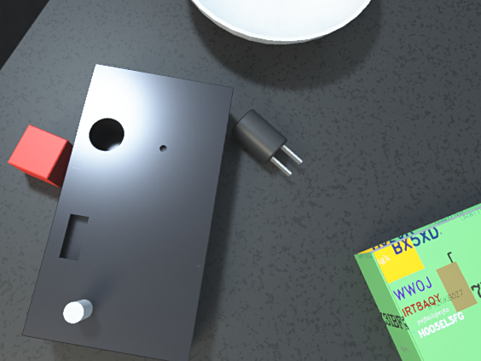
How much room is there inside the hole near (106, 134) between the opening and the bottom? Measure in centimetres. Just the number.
2.8
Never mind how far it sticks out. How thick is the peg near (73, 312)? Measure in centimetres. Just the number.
1.1
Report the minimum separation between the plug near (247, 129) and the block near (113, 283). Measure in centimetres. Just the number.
0.5
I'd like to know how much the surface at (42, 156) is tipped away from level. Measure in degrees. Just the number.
0
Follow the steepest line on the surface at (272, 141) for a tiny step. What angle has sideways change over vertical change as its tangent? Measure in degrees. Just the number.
90
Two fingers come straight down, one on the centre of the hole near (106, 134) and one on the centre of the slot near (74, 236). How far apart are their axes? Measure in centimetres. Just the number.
7.0
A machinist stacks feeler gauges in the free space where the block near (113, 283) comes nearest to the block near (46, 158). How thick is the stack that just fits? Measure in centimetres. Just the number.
0.9
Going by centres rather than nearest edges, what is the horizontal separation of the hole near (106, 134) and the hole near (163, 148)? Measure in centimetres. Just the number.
3.9
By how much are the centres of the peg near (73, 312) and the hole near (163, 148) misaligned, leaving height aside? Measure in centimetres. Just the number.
11.0
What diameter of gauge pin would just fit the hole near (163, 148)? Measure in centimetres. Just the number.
0.5
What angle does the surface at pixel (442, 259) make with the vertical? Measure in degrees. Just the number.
90
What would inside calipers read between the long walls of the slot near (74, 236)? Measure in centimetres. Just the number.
1.2
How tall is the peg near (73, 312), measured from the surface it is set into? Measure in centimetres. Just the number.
2.2
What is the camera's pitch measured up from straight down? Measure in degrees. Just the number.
14
